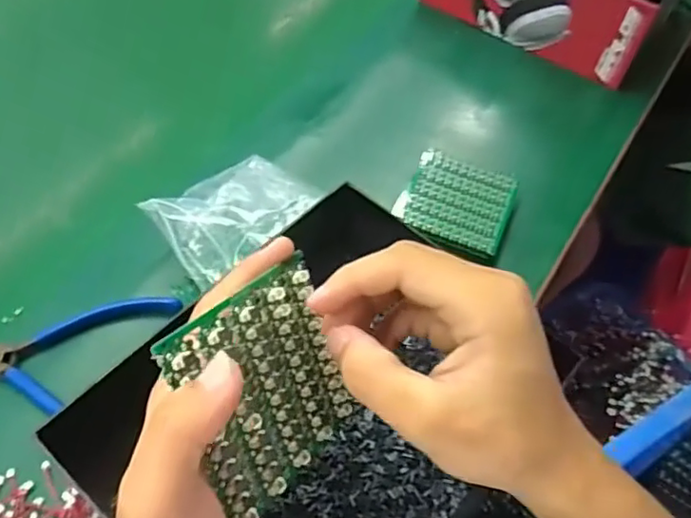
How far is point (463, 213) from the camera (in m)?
0.487
